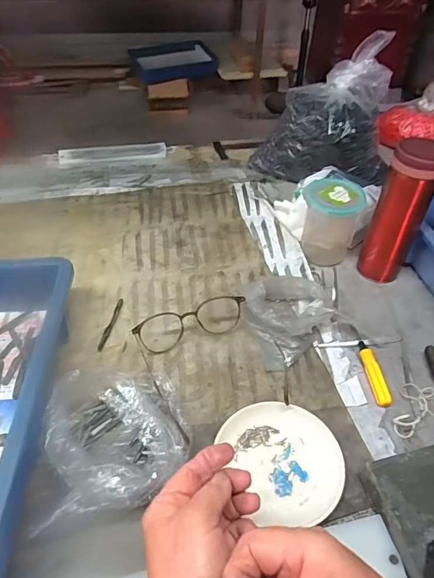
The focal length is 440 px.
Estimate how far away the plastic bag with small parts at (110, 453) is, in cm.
41.0
